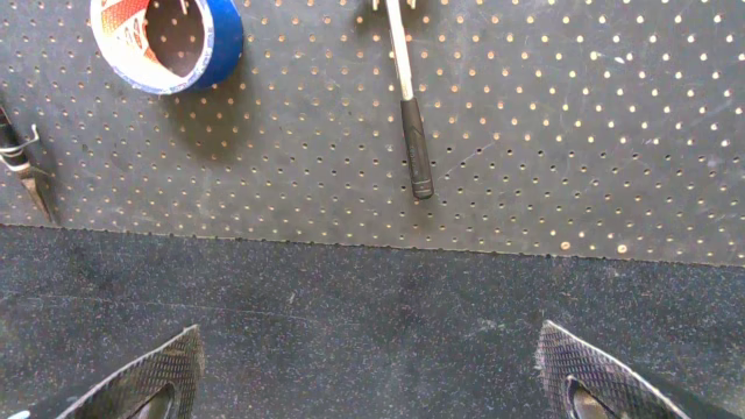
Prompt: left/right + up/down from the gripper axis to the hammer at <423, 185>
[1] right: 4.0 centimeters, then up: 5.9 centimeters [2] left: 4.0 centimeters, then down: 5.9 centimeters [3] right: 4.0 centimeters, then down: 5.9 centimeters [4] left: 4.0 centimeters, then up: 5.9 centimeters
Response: [3] right: 4.0 centimeters, then down: 5.9 centimeters

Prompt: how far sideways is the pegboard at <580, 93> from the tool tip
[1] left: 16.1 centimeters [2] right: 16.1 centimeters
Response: [2] right: 16.1 centimeters

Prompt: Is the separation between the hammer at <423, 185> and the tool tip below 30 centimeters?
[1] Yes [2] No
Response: [1] Yes

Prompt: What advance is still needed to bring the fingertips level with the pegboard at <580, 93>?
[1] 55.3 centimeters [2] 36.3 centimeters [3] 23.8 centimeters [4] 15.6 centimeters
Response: [3] 23.8 centimeters

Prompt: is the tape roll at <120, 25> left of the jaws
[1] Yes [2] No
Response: [1] Yes

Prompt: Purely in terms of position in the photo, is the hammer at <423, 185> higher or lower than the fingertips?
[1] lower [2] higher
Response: [2] higher

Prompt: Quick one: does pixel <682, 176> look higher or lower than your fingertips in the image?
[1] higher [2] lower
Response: [1] higher

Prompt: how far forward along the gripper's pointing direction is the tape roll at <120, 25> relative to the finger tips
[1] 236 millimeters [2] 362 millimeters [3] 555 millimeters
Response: [1] 236 millimeters

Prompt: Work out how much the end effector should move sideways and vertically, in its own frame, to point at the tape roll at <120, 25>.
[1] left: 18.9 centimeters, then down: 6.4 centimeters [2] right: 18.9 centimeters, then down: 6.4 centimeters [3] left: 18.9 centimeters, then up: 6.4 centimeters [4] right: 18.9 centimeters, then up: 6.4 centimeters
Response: [3] left: 18.9 centimeters, then up: 6.4 centimeters

